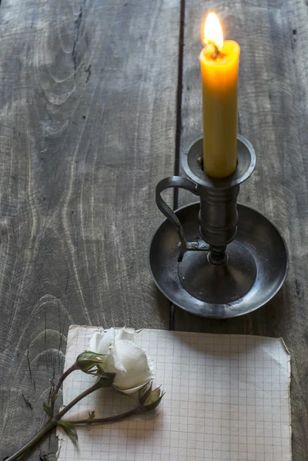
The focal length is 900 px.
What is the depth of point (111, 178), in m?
0.895
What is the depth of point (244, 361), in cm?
78.3
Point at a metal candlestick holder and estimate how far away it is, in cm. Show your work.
Location: (215, 242)
Edge pixels: (199, 137), (228, 316)
Size in the image = √((228 - 199)² + (316 - 137)²) = 181 px
Actual size ≈ 16.4 cm
Depth = focal length × actual size / size in the image = 900 × 16.4 / 181 = 81.5 cm
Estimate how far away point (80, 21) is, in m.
1.007
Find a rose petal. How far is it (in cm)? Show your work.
Location: (132, 366)
Edge pixels: (128, 340), (134, 387)
Size in the image = √((134 - 128)² + (387 - 340)²) = 47 px
Actual size ≈ 3.9 cm
Depth = focal length × actual size / size in the image = 900 × 3.9 / 47 = 74.7 cm
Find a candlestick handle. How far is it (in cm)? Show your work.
Location: (173, 216)
Edge pixels: (169, 177), (189, 249)
Size in the image = √((189 - 169)² + (249 - 177)²) = 75 px
Actual size ≈ 6.1 cm
Depth = focal length × actual size / size in the image = 900 × 6.1 / 75 = 73.2 cm
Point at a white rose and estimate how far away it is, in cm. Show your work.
Location: (123, 359)
Edge pixels: (98, 332), (142, 385)
Size in the image = √((142 - 98)² + (385 - 332)²) = 69 px
Actual size ≈ 5.7 cm
Depth = focal length × actual size / size in the image = 900 × 5.7 / 69 = 74.3 cm
